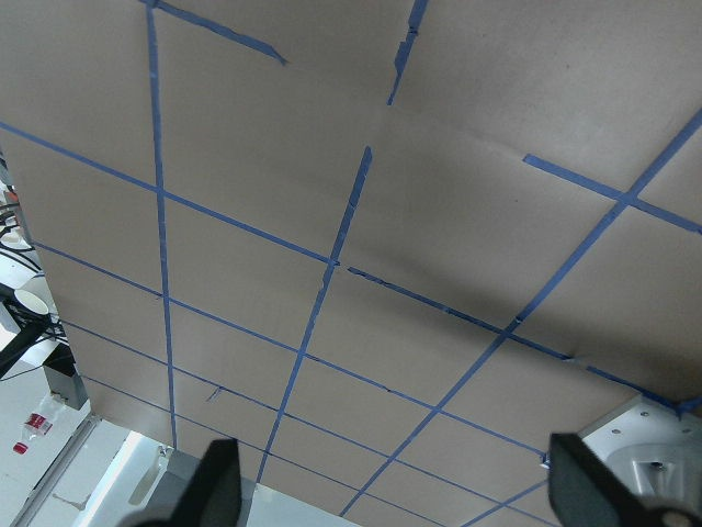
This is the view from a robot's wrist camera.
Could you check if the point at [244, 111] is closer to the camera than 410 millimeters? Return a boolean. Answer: false
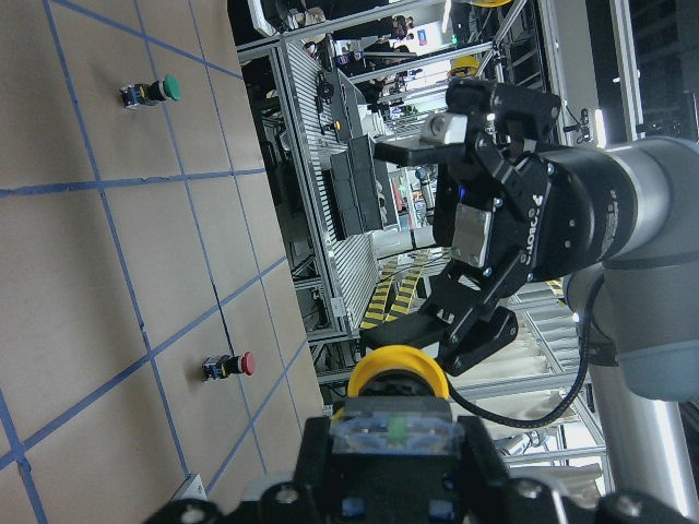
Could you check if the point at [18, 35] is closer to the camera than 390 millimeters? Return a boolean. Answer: false
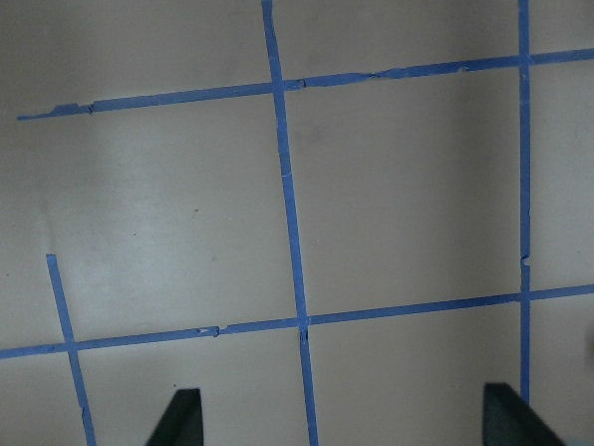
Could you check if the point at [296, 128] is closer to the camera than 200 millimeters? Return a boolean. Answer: false
